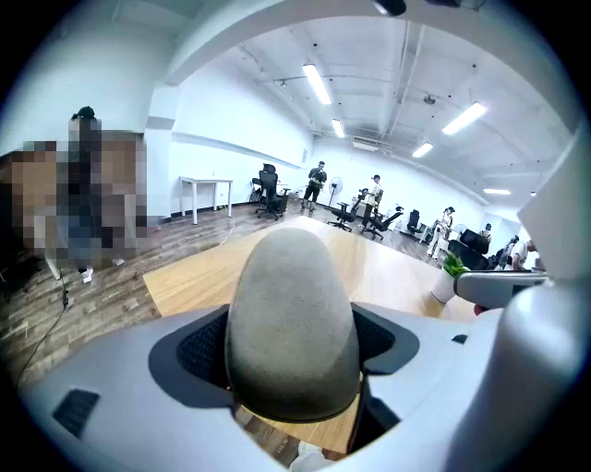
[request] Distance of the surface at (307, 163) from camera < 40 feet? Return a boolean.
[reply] true
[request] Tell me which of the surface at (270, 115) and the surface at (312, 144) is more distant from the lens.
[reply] the surface at (312, 144)
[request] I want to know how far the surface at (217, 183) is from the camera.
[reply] 8.6 feet
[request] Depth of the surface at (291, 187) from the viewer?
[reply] 18.0 feet
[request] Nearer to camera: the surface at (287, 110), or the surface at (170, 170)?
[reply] the surface at (170, 170)
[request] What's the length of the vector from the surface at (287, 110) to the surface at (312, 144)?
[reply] 8.1 feet
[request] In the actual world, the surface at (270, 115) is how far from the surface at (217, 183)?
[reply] 7.4 feet
